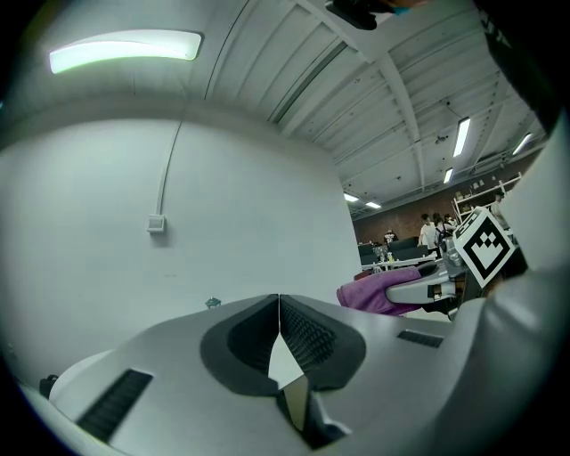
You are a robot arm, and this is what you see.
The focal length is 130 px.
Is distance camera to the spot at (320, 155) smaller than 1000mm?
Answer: No
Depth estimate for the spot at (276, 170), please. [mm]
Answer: Approx. 1118mm
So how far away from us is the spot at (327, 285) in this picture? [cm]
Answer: Approx. 111.5cm
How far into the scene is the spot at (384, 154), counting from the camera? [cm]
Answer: Approx. 199.9cm
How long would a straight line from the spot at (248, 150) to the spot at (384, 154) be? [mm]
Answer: Approx. 2537mm
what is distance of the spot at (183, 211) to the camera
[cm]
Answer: Approx. 63.9cm
